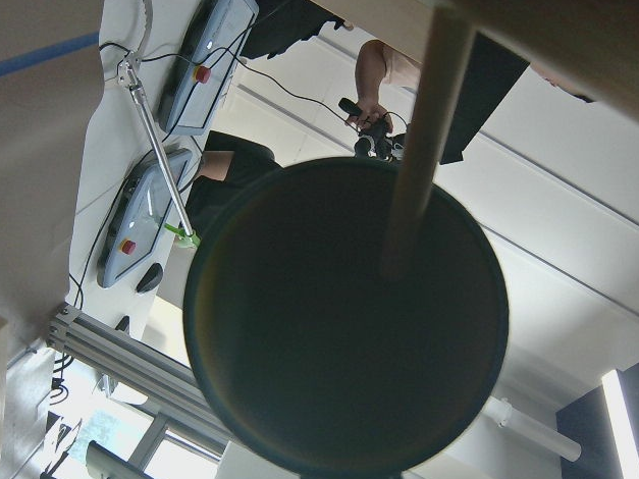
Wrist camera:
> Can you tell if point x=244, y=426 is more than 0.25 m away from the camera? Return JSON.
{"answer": false}
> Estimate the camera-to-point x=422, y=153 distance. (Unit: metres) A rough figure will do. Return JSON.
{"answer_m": 0.11}
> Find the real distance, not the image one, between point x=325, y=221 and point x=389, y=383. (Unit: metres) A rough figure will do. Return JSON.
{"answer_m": 0.05}
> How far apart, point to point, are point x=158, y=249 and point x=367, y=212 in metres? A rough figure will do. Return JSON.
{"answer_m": 1.33}
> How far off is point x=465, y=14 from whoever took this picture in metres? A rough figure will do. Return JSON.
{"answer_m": 0.09}
